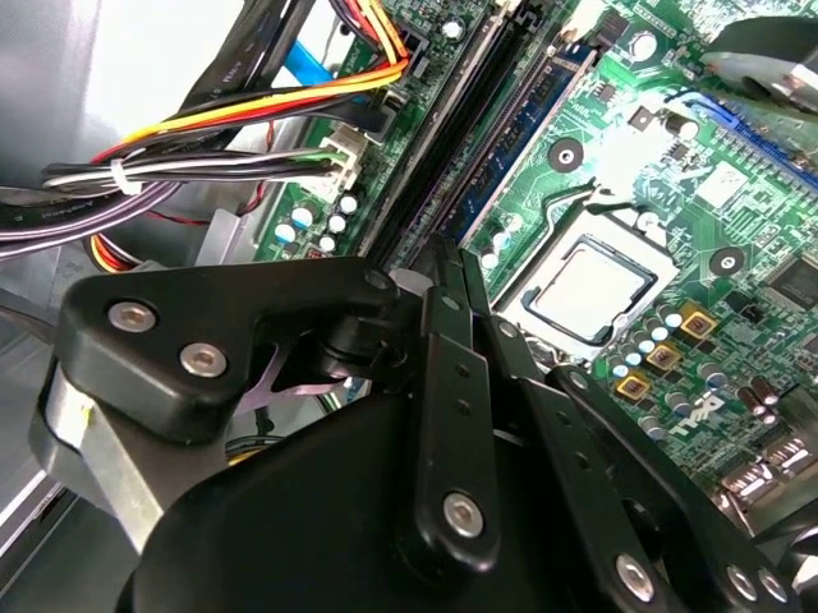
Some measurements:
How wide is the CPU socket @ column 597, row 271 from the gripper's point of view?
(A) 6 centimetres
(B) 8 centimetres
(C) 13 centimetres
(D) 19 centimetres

(A) 6 centimetres

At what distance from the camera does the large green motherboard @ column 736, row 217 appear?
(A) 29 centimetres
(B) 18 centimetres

(B) 18 centimetres

